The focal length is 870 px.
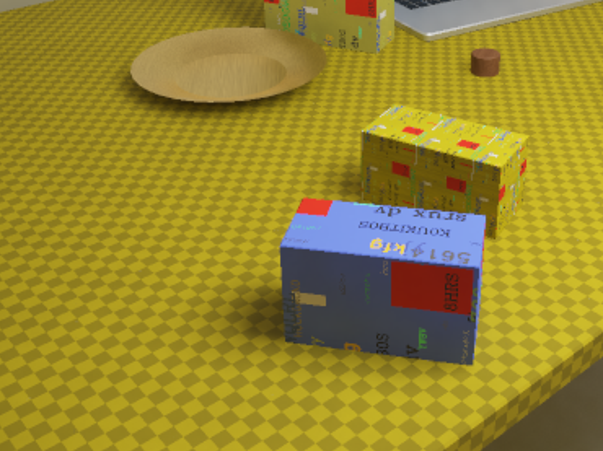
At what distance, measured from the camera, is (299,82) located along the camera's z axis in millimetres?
992

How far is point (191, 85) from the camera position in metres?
1.03

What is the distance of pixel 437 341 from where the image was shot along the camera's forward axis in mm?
609

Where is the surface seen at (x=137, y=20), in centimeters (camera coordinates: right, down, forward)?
(-23.3, -29.1, 123.4)

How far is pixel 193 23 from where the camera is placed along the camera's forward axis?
1216mm

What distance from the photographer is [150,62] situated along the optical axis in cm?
105.8

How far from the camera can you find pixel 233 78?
1.04 m

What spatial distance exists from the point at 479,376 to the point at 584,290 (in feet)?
0.43

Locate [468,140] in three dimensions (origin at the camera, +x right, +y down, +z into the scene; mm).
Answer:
(144, -72, 740)

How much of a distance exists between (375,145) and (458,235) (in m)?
0.19

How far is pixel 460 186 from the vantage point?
28.87 inches

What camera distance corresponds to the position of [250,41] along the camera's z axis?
1.12 metres

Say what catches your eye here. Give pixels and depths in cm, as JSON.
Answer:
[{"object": "cylinder", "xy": [484, 62], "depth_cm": 101.4}, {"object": "box", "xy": [444, 165], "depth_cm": 73.2}, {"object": "plate", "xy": [228, 64], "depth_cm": 107.6}]
